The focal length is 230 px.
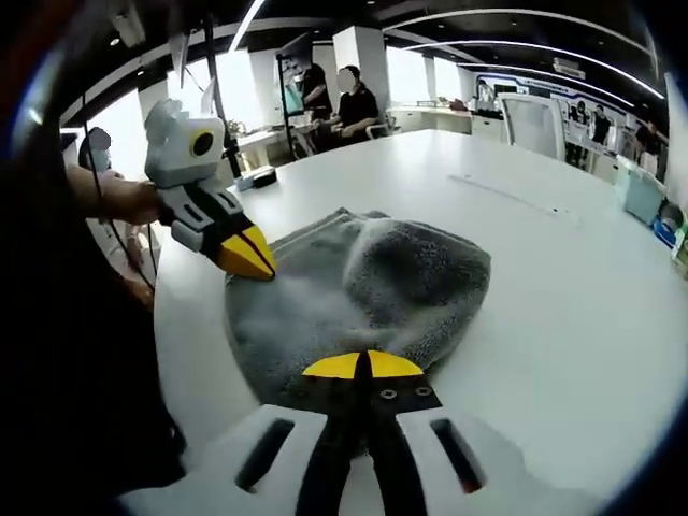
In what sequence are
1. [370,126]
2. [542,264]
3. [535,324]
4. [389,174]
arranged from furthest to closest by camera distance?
[370,126] > [389,174] > [542,264] > [535,324]

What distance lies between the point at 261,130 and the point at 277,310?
3.322m

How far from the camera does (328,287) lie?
169mm

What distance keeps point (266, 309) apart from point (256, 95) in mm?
4619

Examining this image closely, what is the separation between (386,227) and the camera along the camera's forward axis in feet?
0.489

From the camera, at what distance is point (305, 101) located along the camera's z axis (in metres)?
1.670

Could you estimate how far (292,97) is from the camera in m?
1.502

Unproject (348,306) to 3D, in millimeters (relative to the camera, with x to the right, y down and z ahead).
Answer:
(-5, 38, 150)

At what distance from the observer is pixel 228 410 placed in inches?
4.69

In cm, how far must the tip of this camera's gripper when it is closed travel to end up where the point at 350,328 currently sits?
1.8

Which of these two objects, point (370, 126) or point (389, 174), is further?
point (370, 126)

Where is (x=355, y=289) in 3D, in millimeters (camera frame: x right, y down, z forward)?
(-1, 27, 153)

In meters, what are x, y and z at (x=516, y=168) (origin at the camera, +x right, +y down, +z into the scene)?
(0.424, -0.218, 0.467)

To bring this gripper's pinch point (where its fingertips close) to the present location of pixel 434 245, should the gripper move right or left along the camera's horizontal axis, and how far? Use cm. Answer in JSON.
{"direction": "right", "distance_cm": 3.7}

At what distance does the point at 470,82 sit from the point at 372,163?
6640mm

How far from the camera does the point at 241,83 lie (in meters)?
2.926

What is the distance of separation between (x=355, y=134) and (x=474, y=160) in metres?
1.661

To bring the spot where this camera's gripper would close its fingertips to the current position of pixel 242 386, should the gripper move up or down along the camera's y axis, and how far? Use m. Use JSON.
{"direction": "down", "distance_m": 0.051}

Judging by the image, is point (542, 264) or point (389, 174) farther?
point (389, 174)

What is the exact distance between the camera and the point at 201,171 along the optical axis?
17.5 centimetres

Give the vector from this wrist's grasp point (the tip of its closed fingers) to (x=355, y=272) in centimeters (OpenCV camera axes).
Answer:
(-1.2, -4.0, 3.1)

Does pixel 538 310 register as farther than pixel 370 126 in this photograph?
No

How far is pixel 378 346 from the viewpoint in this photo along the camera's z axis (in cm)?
12.1

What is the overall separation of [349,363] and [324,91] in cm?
222.9

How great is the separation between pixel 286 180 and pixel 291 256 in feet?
1.212

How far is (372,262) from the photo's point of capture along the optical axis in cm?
15.1

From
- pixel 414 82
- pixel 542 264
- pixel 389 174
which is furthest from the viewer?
pixel 414 82
